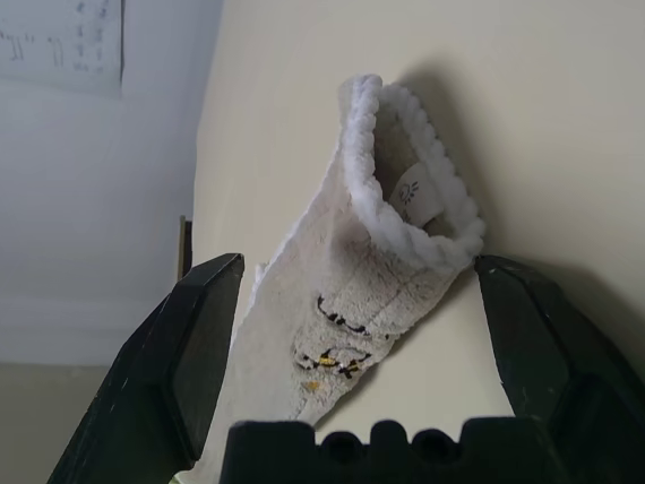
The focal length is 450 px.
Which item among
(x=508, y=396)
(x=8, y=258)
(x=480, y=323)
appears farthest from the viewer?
(x=8, y=258)

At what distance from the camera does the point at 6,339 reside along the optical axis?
2.678m

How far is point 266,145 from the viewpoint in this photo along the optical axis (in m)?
0.472

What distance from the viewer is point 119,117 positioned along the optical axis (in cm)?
162.5

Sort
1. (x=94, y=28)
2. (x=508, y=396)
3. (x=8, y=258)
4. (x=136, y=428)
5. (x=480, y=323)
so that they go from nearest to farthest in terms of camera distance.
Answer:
(x=136, y=428) → (x=508, y=396) → (x=480, y=323) → (x=94, y=28) → (x=8, y=258)

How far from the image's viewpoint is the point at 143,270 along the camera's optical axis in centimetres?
240.0

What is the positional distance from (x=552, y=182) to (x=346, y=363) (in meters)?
0.105

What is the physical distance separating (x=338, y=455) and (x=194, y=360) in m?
0.038

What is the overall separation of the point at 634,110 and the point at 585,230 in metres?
0.031

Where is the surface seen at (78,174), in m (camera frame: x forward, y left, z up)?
(1.811, 1.018, 0.281)

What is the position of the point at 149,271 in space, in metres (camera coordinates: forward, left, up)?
(2.419, 0.950, -0.165)

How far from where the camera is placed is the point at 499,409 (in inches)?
5.32

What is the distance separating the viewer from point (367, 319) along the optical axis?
15.6cm

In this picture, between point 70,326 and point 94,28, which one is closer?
point 94,28

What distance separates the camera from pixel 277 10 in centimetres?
50.3

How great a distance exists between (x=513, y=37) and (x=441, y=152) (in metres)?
0.043

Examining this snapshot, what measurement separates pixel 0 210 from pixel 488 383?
229.3 centimetres

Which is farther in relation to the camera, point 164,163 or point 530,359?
point 164,163

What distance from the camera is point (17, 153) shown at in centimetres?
168.1

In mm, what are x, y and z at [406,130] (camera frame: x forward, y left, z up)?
(171, -32, 43)

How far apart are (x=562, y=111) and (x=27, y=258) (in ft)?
8.388

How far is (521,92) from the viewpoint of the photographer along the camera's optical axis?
140 mm
